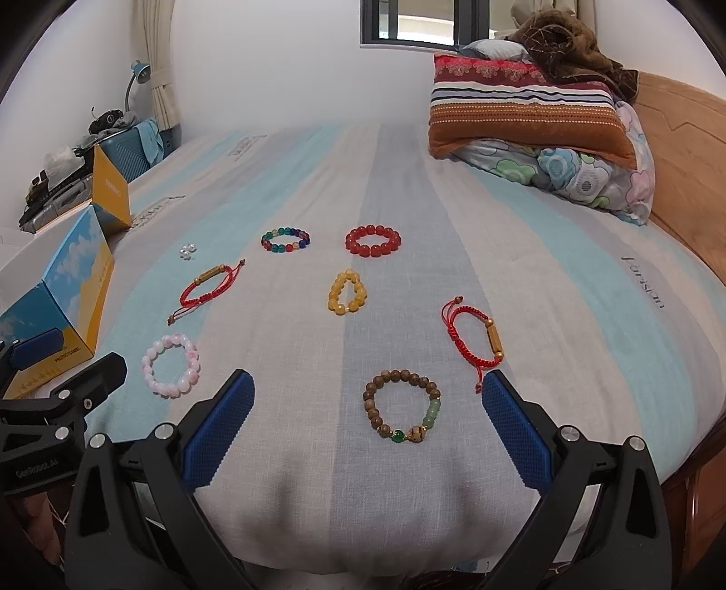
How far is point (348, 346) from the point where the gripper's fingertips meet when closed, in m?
0.110

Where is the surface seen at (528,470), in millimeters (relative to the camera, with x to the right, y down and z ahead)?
(48, 53, 63)

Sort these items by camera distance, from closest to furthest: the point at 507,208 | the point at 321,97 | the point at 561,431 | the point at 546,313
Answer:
1. the point at 561,431
2. the point at 546,313
3. the point at 507,208
4. the point at 321,97

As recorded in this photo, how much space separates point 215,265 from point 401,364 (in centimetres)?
26.6

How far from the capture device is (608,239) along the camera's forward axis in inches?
16.93

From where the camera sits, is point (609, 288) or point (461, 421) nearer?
point (461, 421)

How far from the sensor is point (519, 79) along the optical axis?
59.5 centimetres

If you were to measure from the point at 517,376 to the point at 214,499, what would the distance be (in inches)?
10.11

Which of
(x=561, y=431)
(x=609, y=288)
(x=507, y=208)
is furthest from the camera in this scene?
(x=507, y=208)

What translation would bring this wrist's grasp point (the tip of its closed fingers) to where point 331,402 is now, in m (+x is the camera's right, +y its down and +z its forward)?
(-0.030, 0.043, 0.067)

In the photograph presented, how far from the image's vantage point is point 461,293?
290 millimetres

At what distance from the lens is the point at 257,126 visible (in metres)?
1.072

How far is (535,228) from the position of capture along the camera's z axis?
43.7cm

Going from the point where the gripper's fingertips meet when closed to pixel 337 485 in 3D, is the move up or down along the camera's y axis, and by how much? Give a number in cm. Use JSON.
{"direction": "down", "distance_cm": 8.6}

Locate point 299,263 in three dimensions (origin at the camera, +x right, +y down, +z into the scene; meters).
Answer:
(-0.086, -0.040, 0.328)

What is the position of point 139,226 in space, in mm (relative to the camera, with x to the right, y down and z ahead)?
(-518, -156, 451)

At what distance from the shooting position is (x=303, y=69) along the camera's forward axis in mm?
910

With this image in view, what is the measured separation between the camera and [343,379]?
0.697 ft

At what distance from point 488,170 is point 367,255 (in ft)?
2.110

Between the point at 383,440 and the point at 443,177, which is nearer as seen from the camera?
the point at 383,440

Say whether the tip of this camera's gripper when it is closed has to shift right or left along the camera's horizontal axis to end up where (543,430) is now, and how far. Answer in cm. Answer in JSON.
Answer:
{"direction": "right", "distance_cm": 5.2}

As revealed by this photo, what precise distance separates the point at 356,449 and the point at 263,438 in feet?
0.220

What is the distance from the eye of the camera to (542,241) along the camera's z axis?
1.298ft

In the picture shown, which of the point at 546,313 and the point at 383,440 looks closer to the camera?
the point at 383,440

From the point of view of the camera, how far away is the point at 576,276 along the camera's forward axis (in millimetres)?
321

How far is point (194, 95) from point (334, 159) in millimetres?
992

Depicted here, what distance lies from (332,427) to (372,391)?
0.135 ft
